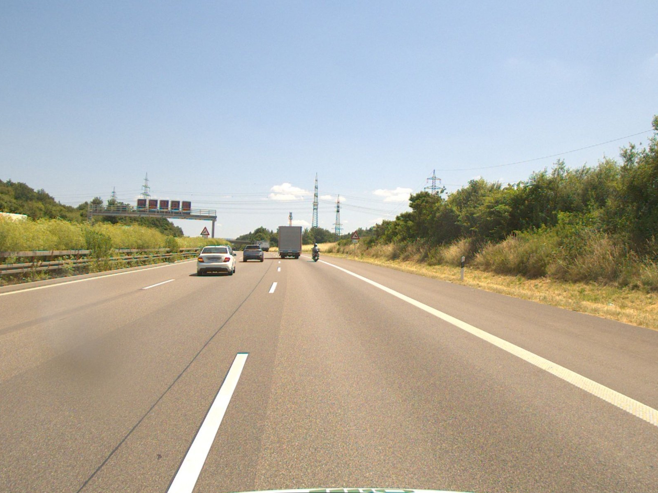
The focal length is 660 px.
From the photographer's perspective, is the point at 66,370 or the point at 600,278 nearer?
the point at 66,370

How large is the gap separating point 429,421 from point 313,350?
4.00 metres

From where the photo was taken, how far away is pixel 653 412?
6238mm

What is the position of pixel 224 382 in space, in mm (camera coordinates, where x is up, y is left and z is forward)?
(-1444, 1158, 7376)

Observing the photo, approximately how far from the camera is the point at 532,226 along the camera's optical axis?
36116mm

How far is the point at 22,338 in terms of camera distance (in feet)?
36.0

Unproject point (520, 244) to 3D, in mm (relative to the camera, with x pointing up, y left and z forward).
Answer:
(80, -9704, 33740)

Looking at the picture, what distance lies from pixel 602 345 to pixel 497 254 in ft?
78.7

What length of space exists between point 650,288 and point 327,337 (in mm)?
12115

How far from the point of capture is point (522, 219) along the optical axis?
3739 centimetres

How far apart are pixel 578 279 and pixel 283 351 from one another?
17349 millimetres

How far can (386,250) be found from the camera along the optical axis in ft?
222

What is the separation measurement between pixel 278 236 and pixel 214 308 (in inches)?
2212

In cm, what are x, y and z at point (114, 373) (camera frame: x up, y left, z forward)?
(-145, 256, 791)

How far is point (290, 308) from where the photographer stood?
53.4 ft

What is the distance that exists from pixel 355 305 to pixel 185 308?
428 centimetres

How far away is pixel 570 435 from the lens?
214 inches

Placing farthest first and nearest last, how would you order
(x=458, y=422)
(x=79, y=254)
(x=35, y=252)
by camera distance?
(x=79, y=254), (x=35, y=252), (x=458, y=422)

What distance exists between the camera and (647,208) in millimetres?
25343

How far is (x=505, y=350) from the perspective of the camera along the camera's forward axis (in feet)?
32.3

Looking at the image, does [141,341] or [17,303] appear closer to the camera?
[141,341]

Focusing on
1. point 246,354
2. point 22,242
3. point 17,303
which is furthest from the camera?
point 22,242
